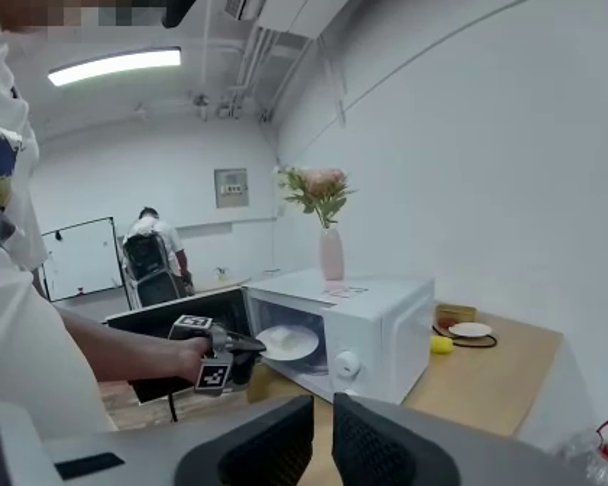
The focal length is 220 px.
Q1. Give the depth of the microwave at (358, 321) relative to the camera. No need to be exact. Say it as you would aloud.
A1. Twenty-eight centimetres

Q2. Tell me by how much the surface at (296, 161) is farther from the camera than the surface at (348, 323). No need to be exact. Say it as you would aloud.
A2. Two hundred thirty-eight centimetres

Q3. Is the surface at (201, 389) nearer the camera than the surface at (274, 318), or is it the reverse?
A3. The surface at (201, 389)

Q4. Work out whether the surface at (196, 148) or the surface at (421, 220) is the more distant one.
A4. The surface at (196, 148)

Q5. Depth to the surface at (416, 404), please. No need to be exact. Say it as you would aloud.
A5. Thirty-four centimetres

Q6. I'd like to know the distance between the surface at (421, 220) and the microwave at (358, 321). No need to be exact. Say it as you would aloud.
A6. One hundred one centimetres

